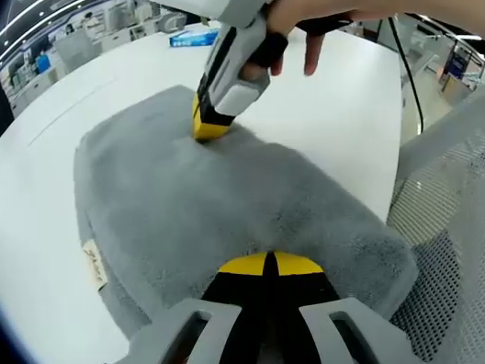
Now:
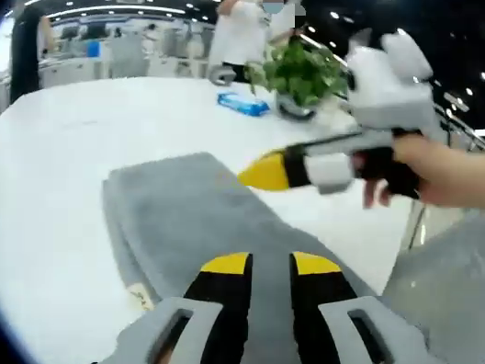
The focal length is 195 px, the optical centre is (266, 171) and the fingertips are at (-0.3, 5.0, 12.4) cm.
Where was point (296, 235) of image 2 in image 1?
[273, 149]
